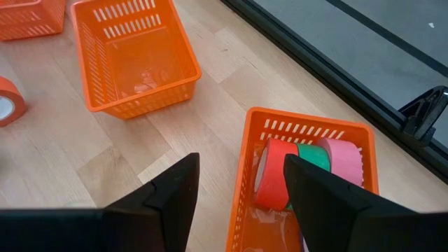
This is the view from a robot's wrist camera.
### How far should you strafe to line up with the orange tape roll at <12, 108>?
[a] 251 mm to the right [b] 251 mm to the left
[b] 251 mm to the left

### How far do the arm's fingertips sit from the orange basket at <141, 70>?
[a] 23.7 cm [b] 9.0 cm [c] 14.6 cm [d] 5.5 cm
[a] 23.7 cm

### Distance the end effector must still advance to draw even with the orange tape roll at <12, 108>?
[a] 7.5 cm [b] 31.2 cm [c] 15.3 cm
[c] 15.3 cm

